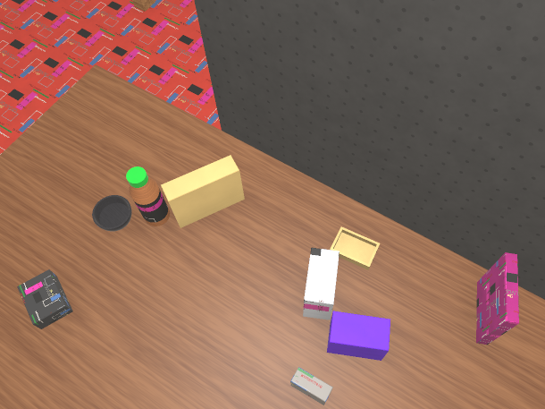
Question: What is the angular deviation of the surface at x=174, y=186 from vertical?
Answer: 90 degrees

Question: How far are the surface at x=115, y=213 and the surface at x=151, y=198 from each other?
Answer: 121 millimeters

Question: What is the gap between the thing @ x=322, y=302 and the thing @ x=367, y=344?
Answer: 5 millimeters

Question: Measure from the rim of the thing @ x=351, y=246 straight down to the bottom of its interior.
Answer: 11 millimeters

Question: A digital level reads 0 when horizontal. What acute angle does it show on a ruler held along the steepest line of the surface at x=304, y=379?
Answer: 0 degrees

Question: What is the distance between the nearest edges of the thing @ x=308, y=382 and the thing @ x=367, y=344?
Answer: 46 millimeters

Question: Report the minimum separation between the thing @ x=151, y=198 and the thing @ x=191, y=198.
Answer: 6 millimeters

